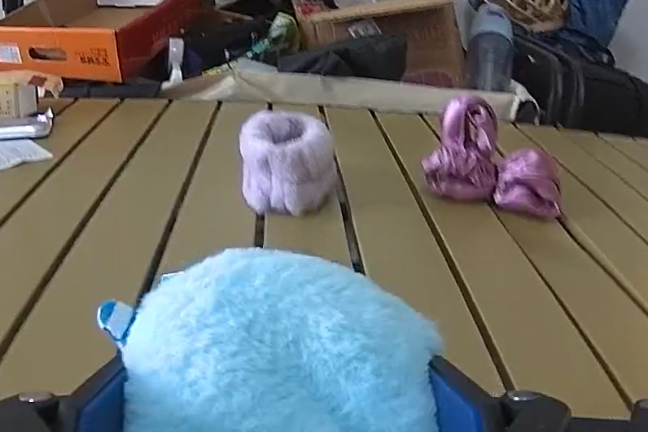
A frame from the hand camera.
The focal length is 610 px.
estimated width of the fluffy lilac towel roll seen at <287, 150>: 0.065 meters.
